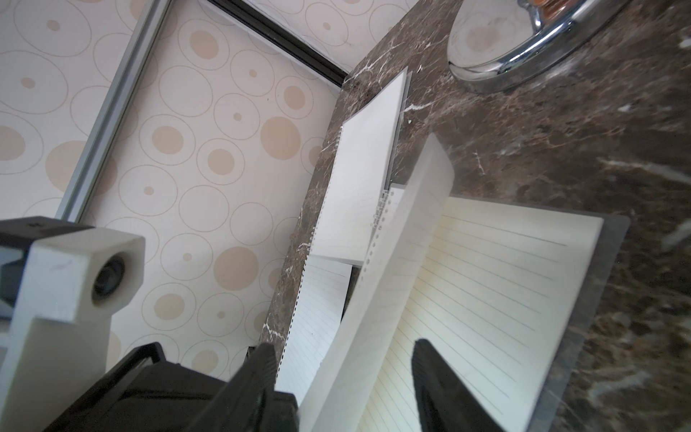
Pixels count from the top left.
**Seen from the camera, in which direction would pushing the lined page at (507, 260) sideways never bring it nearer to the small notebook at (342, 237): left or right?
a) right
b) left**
a)

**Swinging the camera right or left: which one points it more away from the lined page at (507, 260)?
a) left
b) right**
a)

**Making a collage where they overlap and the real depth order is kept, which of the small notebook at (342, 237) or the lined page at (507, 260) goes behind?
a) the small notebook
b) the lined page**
a)

